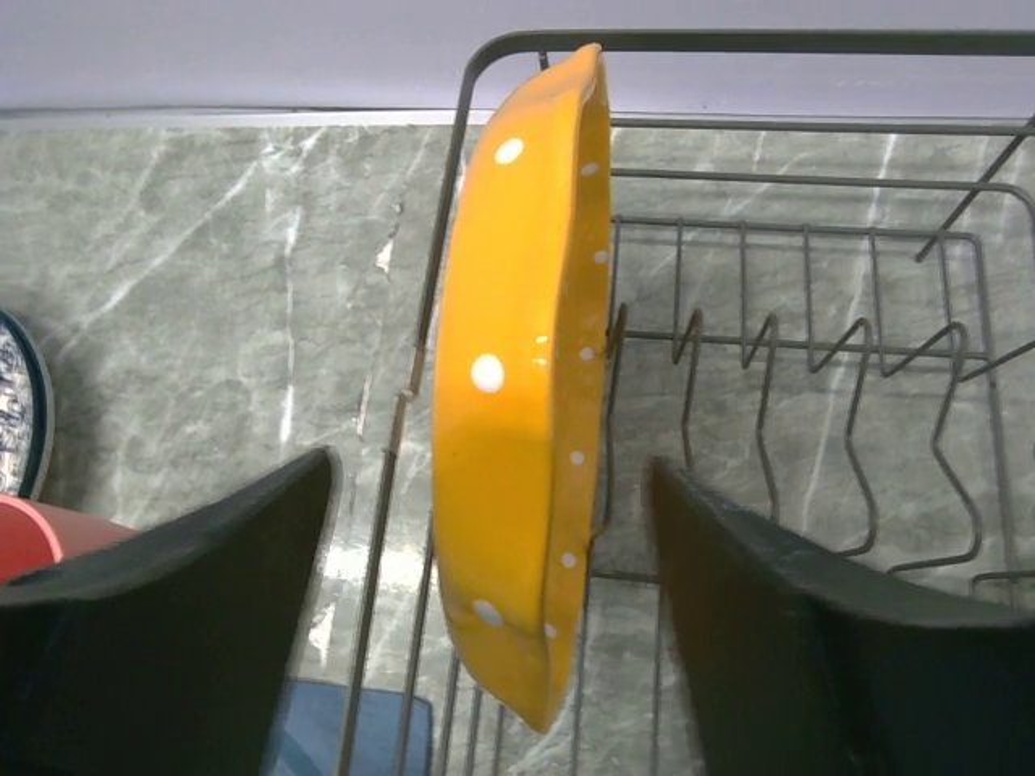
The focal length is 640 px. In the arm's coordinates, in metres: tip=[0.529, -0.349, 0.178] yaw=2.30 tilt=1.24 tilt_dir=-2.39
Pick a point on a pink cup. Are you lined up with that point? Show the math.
Pink cup: at (26, 548)
Where the gripper would land if lowered vertically: (490, 467)
Offset right in the image: about -0.196 m
Offset up in the image: about -0.010 m
Image right, in the arm's axes = (cos(yaw), sin(yaw)) = (cos(2.30), sin(2.30)) = (-0.666, 0.746)
Image up, in the arm's axes = (-sin(yaw), cos(yaw)) = (-0.746, -0.666)
Move = offset right * image right + offset up * image up = -0.196 * (-0.666, 0.746) + (-0.010) * (-0.746, -0.666) = (0.138, -0.140) m
Target = tip + move = (0.529, -0.349) + (0.138, -0.140) = (0.667, -0.489) m
Distance to move = sqrt(0.138^2 + (-0.140)^2) = 0.197 m
Lined up (within 0.02 m)? 0.197 >= 0.02, so no
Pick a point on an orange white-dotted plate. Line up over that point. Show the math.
Orange white-dotted plate: at (523, 322)
Where the gripper would land if lowered vertically: (490, 467)
Offset right in the image: about 0.010 m
Offset up in the image: about 0.015 m
Image right, in the arm's axes = (cos(yaw), sin(yaw)) = (cos(2.30), sin(2.30)) = (-0.666, 0.746)
Image up, in the arm's axes = (-sin(yaw), cos(yaw)) = (-0.746, -0.666)
Move = offset right * image right + offset up * image up = 0.010 * (-0.666, 0.746) + 0.015 * (-0.746, -0.666) = (-0.018, -0.003) m
Target = tip + move = (0.529, -0.349) + (-0.018, -0.003) = (0.511, -0.352) m
Distance to move = sqrt((-0.018)^2 + (-0.003)^2) = 0.018 m
Lined up to begin with (within 0.02 m)? 0.018 < 0.02, so yes
